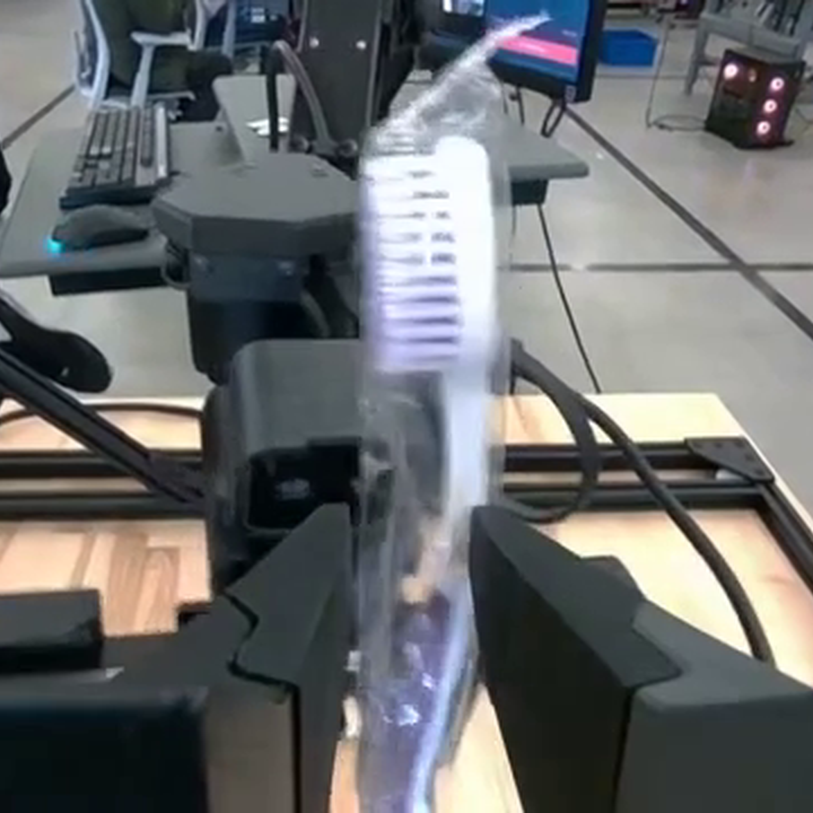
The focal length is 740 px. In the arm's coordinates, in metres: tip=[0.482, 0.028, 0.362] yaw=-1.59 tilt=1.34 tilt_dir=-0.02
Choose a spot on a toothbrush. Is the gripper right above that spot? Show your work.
Toothbrush: pixel (427, 188)
Going straight down, the gripper lands at: (412, 533)
Gap right in the image ~ 0.002 m
Gap up in the image ~ 0.023 m
Image right, in the arm's axes = (cos(yaw), sin(yaw)) = (cos(-1.59), sin(-1.59)) = (-0.019, -1.000)
Image up, in the arm's axes = (-sin(yaw), cos(yaw)) = (1.000, -0.019)
Move = gap right * image right + gap up * image up = 0.002 * (-0.019, -1.000) + 0.023 * (1.000, -0.019) = (0.023, -0.002) m
Target = tip + move = (0.482, 0.028) + (0.023, -0.002) = (0.505, 0.026) m
Distance to move = sqrt(0.023**2 + (-0.002)**2) = 0.023 m
Lined up (within 0.02 m)? 0.023 >= 0.02, so no
